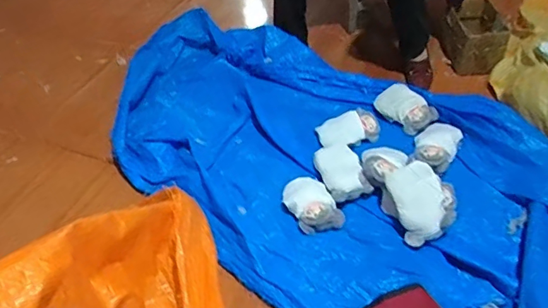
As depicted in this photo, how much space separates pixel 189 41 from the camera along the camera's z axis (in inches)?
69.08

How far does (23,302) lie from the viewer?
63.3 centimetres

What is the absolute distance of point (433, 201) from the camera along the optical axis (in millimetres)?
1143

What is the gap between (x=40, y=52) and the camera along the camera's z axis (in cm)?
189.5

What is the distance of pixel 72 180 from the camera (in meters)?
1.425

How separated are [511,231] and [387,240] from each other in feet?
1.013

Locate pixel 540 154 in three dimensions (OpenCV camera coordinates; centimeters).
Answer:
(71.1, 0.1, 125.0)

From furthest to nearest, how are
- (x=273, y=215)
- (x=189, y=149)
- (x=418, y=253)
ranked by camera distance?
(x=189, y=149), (x=273, y=215), (x=418, y=253)

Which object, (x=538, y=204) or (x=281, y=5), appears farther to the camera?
(x=281, y=5)

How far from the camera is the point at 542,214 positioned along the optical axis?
3.706 ft

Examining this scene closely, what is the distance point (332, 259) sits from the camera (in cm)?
115.1

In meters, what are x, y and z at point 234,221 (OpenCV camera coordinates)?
(-0.100, 0.171, 1.189)

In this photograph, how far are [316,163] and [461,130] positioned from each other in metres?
0.444

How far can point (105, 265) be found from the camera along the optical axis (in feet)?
2.974

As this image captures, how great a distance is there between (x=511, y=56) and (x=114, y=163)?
1.289 m

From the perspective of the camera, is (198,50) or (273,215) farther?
(198,50)

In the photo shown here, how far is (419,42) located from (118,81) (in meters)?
1.082

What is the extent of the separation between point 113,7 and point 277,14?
2.922 ft

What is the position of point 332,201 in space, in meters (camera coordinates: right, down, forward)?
(0.155, 0.125, 1.245)

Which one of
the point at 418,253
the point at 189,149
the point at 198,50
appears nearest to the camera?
the point at 418,253

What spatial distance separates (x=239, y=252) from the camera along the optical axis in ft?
3.772

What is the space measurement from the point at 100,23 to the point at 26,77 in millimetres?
406
